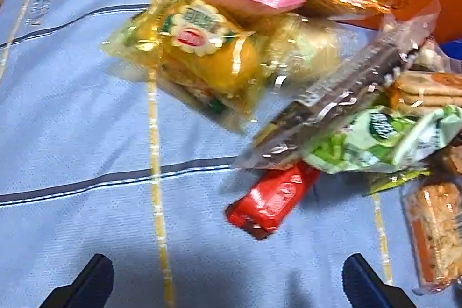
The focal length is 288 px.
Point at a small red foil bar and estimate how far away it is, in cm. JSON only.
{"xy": [271, 200], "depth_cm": 17.3}
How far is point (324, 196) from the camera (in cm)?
19.0
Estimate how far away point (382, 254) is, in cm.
18.2
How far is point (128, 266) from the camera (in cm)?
16.7
